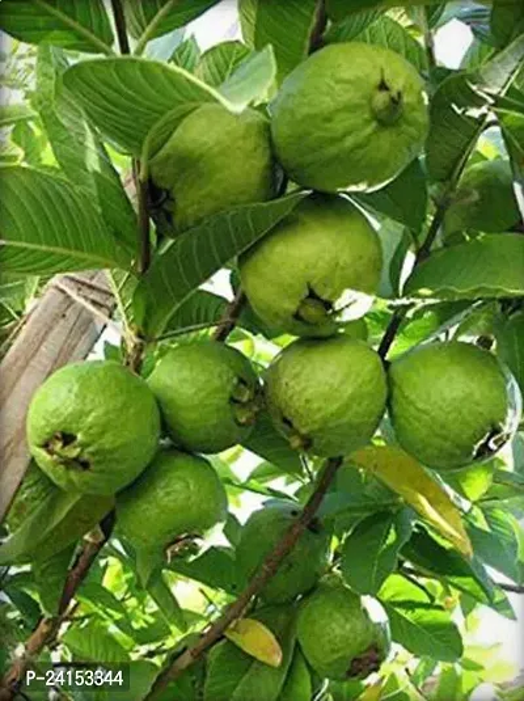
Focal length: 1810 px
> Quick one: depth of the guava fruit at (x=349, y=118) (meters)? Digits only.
0.80
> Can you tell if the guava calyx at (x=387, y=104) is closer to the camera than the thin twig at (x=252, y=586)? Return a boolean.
True
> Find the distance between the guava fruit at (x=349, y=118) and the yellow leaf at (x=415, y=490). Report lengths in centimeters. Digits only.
22
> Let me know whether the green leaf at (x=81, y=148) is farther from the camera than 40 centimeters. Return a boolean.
True
